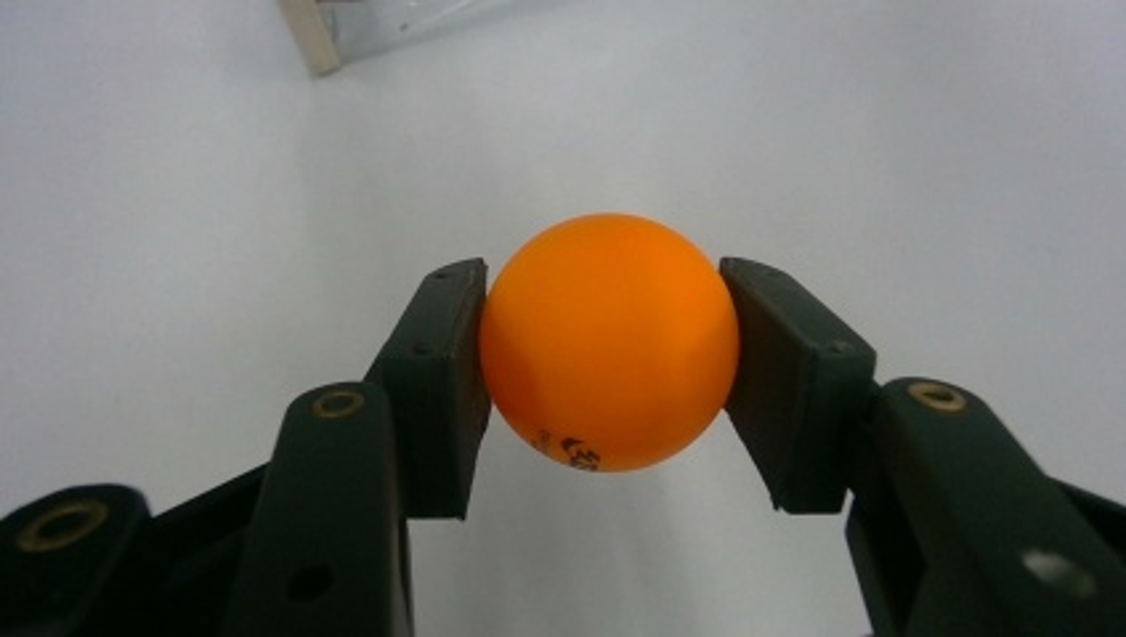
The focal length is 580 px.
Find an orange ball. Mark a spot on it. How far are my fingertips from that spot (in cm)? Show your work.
Where the fingertips would meet: pixel (607, 362), depth ≈ 11.2 cm
Orange ball: pixel (606, 319), depth ≈ 8.8 cm
Forward = object depth - fingertip depth = 8.8 - 11.2 = -2.4 cm
Right of the fingertips ≈ -0.2 cm
Down from the fingertips ≈ -0.8 cm
Total distance = √(forward² + right² + down²) = √((-2.4)² + (-0.2)² + (-0.8)²) = 2.5 cm
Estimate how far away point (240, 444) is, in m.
0.183
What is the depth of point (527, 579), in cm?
17.3
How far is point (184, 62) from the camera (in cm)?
19.9
